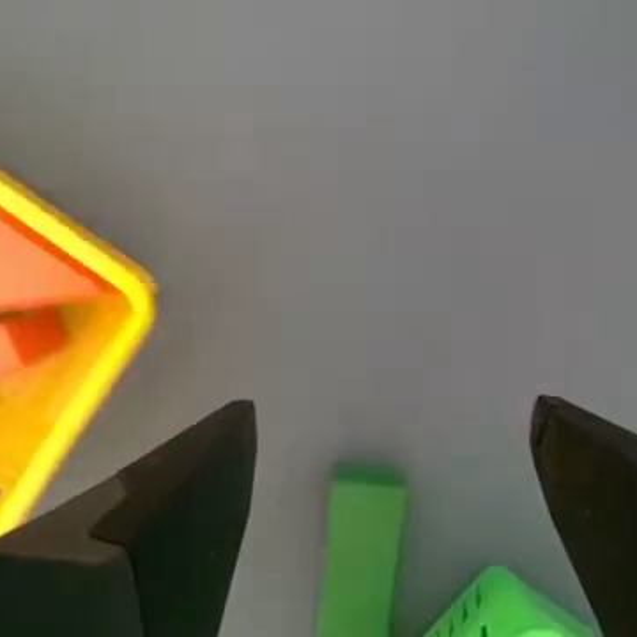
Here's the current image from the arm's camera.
**Q: how far are the fingertips from the green block @ (367,487), in centimetres?**
8.9

